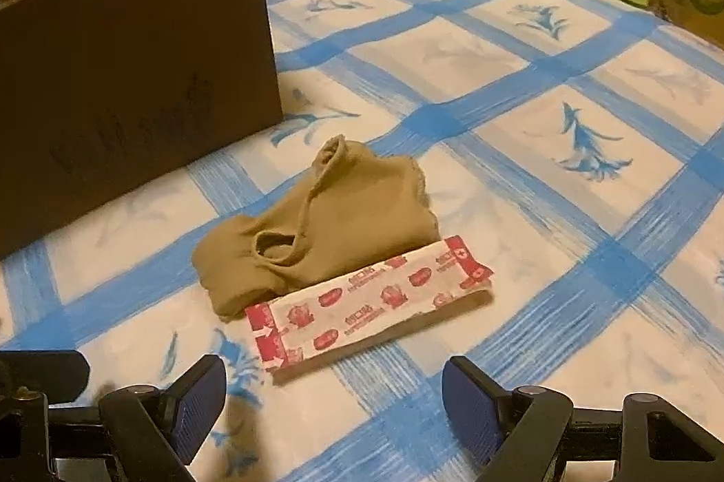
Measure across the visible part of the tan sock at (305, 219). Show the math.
Real size: about 10.3 cm
Edges: (192, 262), (422, 175)
Size in the image = sqrt((422 - 192)^2 + (262 - 175)^2) = 246 px
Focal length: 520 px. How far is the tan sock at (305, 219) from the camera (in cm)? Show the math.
Depth = focal length * real size / size in the image = 520 * 10.3 / 246 = 21.8 cm
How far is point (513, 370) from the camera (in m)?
0.17
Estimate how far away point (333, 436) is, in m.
0.16
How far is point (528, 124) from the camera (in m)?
0.26
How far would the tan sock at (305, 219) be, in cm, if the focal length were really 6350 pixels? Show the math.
Depth = focal length * real size / size in the image = 6350 * 10.3 / 246 = 265.9 cm
